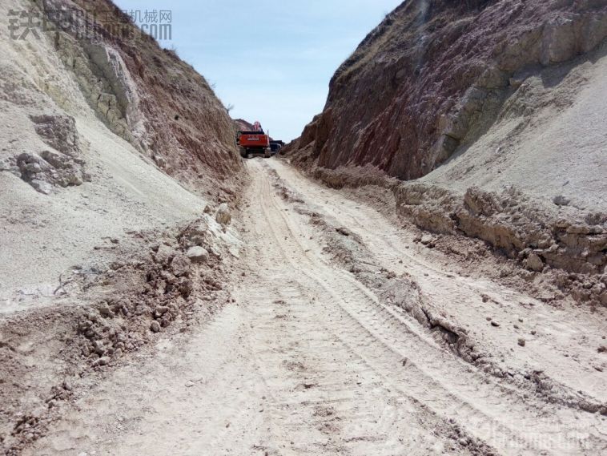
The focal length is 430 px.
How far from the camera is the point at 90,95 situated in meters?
10.0

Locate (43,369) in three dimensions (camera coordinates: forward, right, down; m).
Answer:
(3.86, -2.31, 1.25)

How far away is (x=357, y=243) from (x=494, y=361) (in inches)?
182

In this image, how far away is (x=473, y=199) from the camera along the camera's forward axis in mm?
8477

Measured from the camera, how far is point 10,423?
3.41 meters

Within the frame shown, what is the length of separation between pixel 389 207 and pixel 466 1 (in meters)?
9.80

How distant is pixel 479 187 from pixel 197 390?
6.86 meters

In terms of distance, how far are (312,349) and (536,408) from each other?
7.41ft

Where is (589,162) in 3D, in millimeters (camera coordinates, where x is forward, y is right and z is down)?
(7016, 4622, -1060)

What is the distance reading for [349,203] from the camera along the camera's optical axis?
14.2 metres

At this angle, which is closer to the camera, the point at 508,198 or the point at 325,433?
the point at 325,433

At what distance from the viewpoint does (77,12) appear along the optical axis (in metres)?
11.4

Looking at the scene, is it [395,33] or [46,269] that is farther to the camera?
[395,33]

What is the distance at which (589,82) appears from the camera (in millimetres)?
9172

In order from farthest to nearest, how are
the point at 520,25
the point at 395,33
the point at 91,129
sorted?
the point at 395,33 → the point at 520,25 → the point at 91,129

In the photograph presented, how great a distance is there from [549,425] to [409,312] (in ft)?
7.37

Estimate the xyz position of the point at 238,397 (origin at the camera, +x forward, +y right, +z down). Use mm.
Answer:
(4082, -613, 1587)

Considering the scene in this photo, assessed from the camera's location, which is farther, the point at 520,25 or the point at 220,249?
the point at 520,25

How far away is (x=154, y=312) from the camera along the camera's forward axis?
5.23m

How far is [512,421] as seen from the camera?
372 cm

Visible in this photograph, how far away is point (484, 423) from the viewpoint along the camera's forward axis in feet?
12.1

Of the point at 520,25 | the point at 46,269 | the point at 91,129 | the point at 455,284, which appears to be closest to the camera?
the point at 46,269

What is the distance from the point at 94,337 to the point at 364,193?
36.9ft
